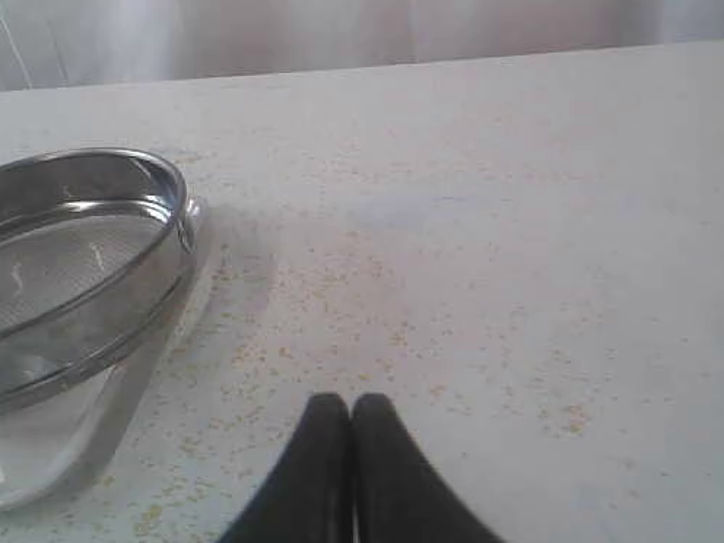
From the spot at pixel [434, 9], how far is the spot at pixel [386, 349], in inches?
18.1 inches
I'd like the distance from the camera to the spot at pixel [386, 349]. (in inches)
14.6 inches
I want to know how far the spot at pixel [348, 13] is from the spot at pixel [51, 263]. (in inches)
16.2 inches
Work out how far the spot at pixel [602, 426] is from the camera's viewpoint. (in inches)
12.5 inches
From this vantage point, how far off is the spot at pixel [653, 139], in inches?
20.7 inches
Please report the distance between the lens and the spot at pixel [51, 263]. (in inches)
18.3 inches
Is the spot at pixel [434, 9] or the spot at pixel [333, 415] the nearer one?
the spot at pixel [333, 415]
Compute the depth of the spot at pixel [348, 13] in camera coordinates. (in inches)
28.6 inches
